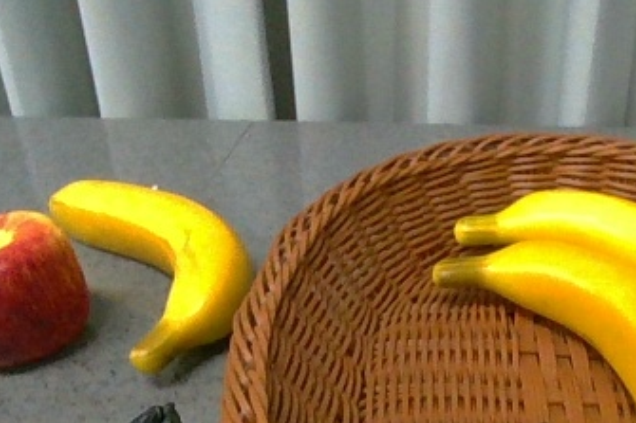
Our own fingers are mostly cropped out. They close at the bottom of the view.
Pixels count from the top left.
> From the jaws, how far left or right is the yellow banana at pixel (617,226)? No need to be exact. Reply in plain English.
Lining my fingers up with the yellow banana at pixel (617,226) takes a sideways move of 10 centimetres right.
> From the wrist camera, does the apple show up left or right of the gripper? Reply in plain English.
Relative to the end effector, the apple falls on the left.
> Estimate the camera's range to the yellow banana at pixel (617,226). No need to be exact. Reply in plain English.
From the lens, the yellow banana at pixel (617,226) is about 38 centimetres away.
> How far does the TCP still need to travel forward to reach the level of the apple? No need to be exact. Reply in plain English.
The remaining forward travel before the fingers are even with the apple is 20 centimetres.
